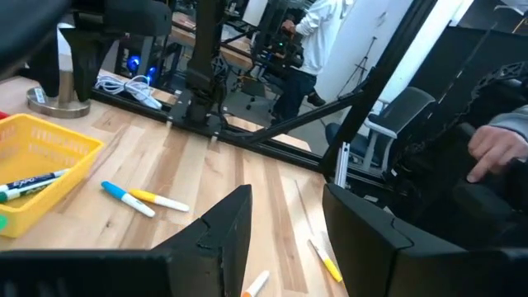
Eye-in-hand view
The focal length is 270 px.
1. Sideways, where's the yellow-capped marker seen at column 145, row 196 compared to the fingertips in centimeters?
19 centimetres left
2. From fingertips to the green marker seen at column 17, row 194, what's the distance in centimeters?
36 centimetres
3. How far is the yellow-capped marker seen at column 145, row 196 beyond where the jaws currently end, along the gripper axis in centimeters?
24 centimetres
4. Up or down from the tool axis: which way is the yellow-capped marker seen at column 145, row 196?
down
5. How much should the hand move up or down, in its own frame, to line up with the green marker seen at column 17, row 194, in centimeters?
10 centimetres down
